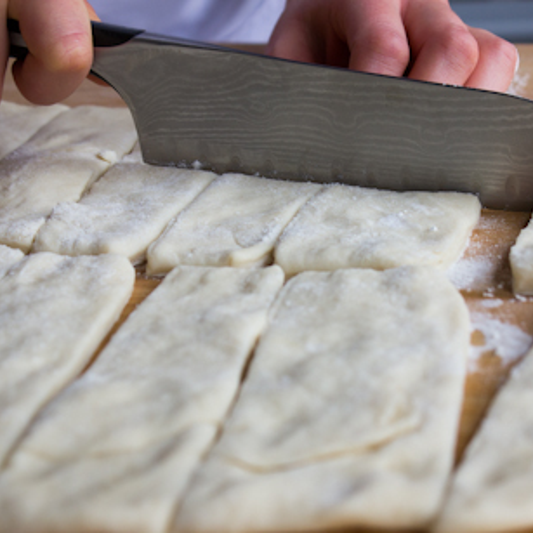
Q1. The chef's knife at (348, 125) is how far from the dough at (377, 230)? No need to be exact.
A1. 0.04 m.

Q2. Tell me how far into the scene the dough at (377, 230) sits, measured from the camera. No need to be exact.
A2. 0.33 m.

